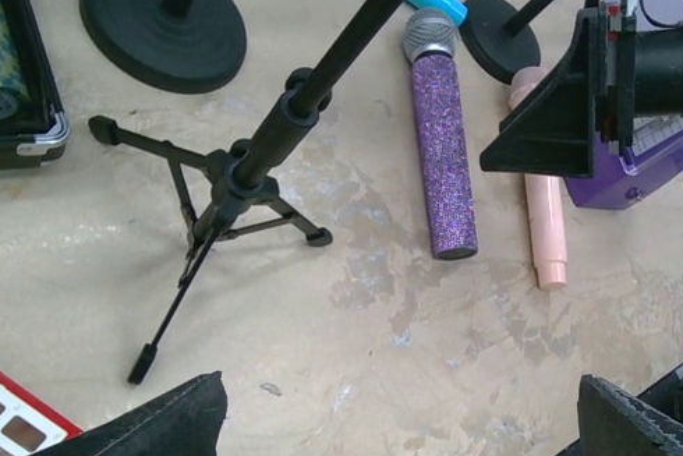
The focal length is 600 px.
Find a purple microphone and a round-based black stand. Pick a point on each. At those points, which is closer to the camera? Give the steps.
Purple microphone: pixel (430, 36), depth ≈ 53.3 cm
Round-based black stand: pixel (163, 21), depth ≈ 40.7 cm
Compare the depths: 40.7 < 53.3
Closer to the camera: round-based black stand
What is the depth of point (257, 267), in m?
0.408
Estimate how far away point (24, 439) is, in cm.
27.1
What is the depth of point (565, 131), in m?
0.387
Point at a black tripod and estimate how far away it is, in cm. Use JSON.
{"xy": [237, 169], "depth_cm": 30.3}
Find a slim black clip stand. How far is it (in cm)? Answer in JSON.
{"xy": [495, 28], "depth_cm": 64.0}
